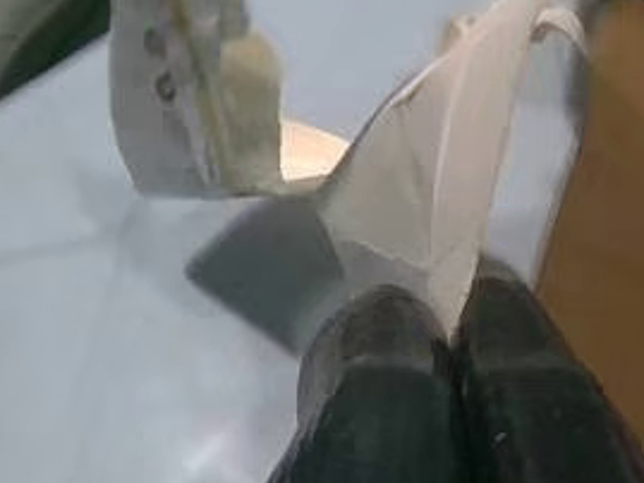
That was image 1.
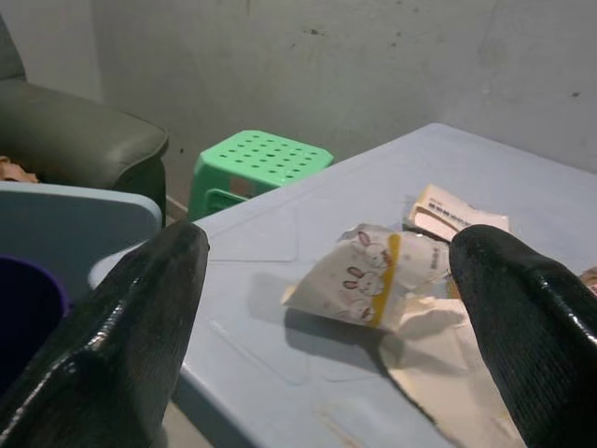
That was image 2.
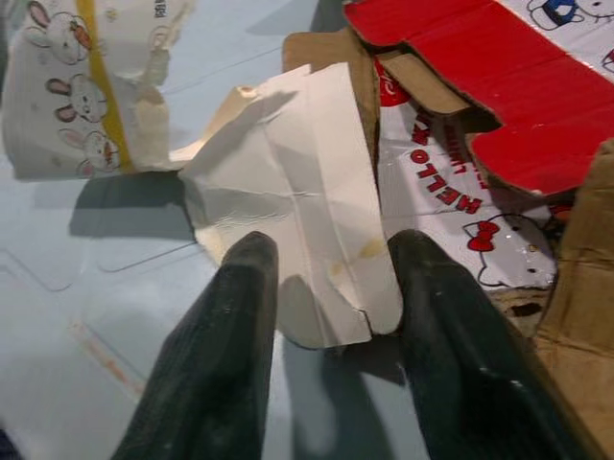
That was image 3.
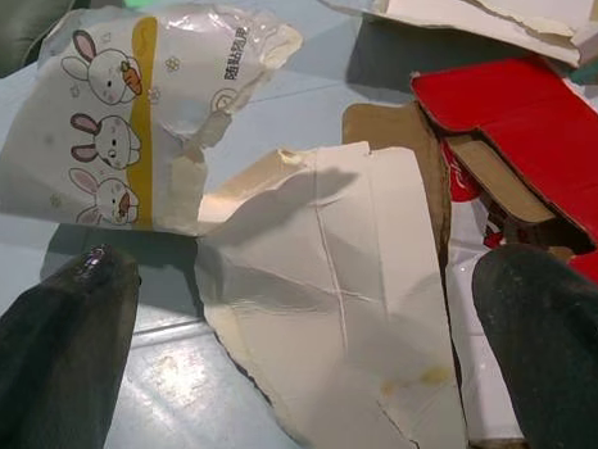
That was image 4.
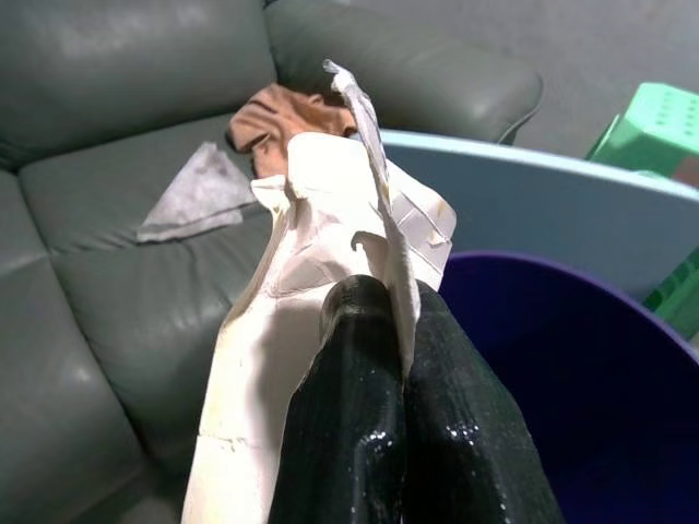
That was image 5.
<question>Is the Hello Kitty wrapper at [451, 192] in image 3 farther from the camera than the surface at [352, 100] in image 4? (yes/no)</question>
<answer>No.</answer>
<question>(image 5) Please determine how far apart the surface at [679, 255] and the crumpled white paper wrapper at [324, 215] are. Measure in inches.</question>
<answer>19.6 in.</answer>
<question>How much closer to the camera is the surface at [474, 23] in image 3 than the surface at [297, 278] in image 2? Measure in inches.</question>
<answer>6.2 in.</answer>
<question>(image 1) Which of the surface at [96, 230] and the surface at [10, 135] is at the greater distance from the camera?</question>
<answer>The surface at [10, 135].</answer>
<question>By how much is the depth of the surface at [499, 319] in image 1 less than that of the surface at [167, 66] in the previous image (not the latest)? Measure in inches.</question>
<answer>2.0 in.</answer>
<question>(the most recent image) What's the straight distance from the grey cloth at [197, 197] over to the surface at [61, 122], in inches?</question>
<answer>13.8 in.</answer>
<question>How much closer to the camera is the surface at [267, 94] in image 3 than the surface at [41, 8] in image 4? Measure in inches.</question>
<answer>27.0 in.</answer>
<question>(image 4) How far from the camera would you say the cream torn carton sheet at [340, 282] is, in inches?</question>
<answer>5.4 in.</answer>
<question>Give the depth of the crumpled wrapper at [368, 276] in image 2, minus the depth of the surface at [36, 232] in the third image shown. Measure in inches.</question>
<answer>2.6 in.</answer>
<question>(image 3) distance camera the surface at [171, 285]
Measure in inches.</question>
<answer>5.3 in.</answer>
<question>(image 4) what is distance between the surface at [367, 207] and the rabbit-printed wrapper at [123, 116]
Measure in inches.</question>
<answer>2.8 in.</answer>
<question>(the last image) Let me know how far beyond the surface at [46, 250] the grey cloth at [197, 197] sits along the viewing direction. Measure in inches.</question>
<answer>4.6 in.</answer>
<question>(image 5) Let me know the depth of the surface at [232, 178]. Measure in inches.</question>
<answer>28.8 in.</answer>
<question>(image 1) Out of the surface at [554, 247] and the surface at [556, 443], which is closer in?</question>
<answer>The surface at [556, 443].</answer>
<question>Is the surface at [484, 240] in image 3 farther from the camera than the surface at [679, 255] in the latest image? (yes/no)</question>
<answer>No.</answer>
